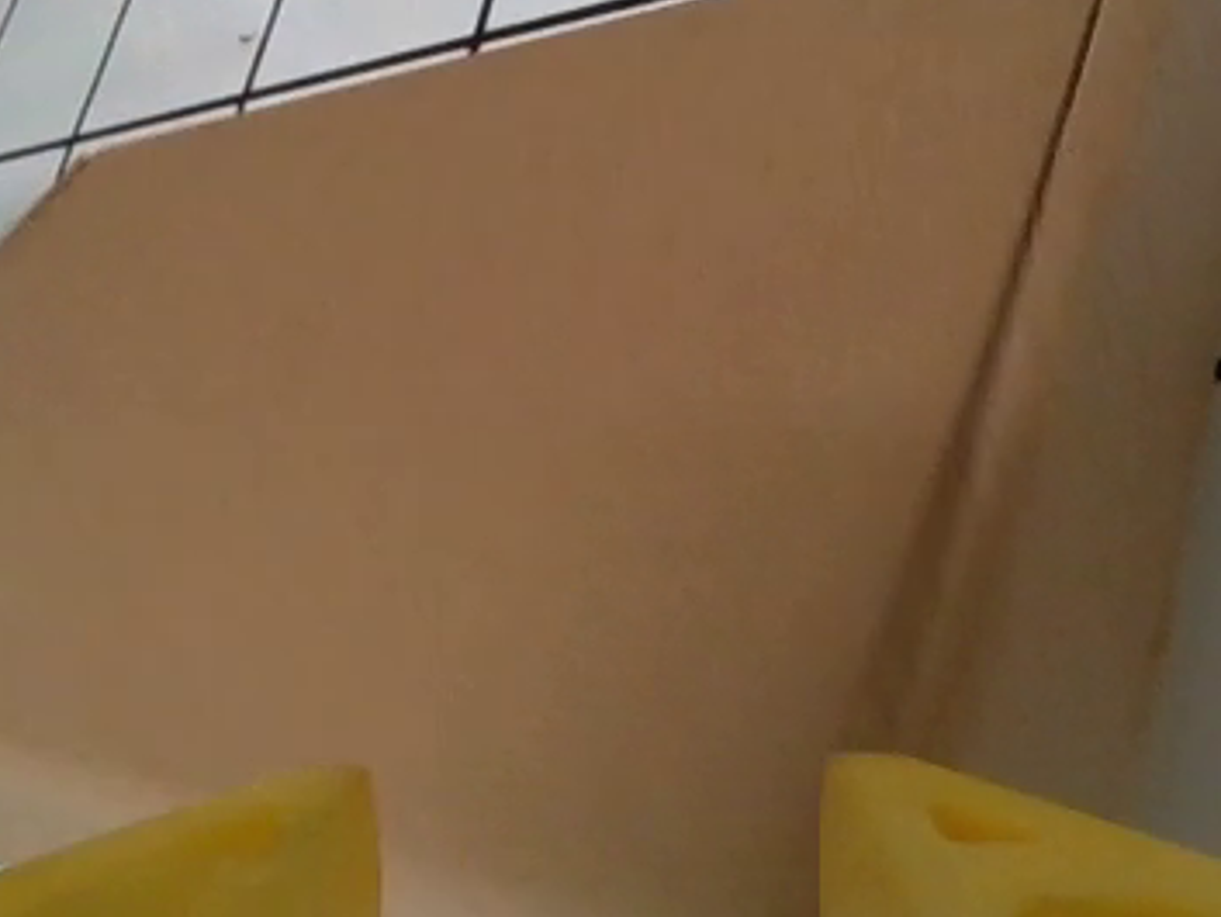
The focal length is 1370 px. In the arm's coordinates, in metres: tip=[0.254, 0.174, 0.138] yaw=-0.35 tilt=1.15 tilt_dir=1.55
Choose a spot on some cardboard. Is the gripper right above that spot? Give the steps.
Cardboard: at (582, 434)
Going straight down, the gripper lands at: (795, 894)
Error right in the picture ≈ -0.029 m
Error up in the picture ≈ 0.056 m
Picture right, in the arm's axes = (cos(yaw), sin(yaw)) = (cos(-0.35), sin(-0.35)) = (0.939, -0.343)
Picture up, in the arm's axes = (-sin(yaw), cos(yaw)) = (0.343, 0.939)
Move = error right × picture right + error up × picture up = -0.029 × (0.939, -0.343) + 0.056 × (0.343, 0.939) = (-0.008, 0.063) m
Goal = tip + move = (0.254, 0.174) + (-0.008, 0.063) = (0.246, 0.237) m
Distance to move = √((-0.008)² + 0.063²) = 0.064 m
Lined up (within 0.02 m)? 0.064 ≥ 0.02, so no
